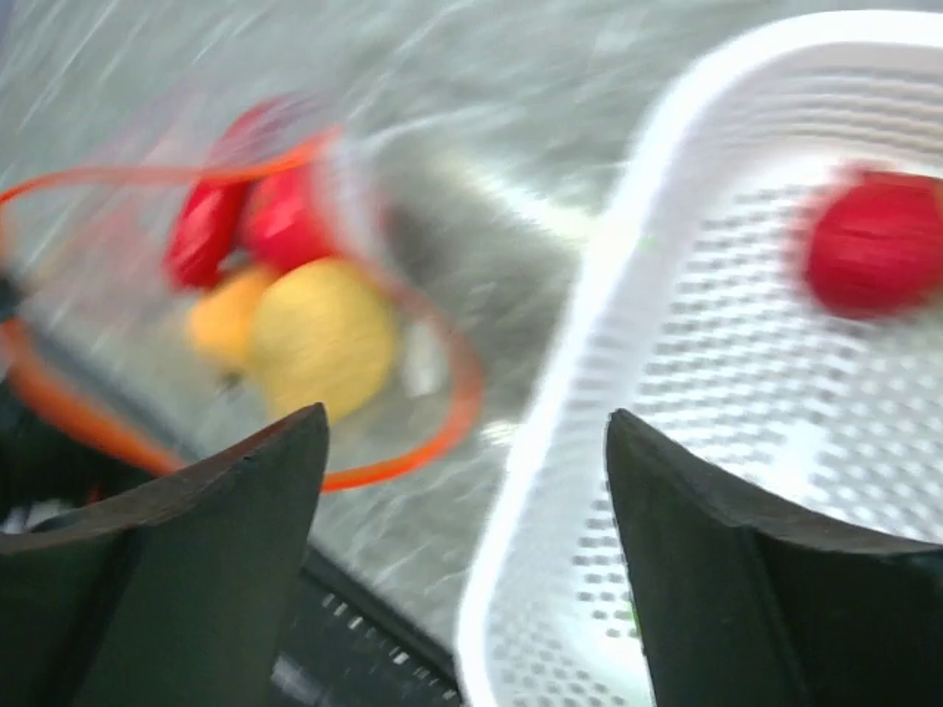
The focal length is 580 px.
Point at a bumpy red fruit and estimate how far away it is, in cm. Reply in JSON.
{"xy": [875, 246], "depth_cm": 23.2}
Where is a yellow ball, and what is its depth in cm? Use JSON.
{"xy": [326, 332], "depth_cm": 26.7}
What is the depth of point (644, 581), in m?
0.111
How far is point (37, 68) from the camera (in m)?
0.491
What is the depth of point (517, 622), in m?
0.303
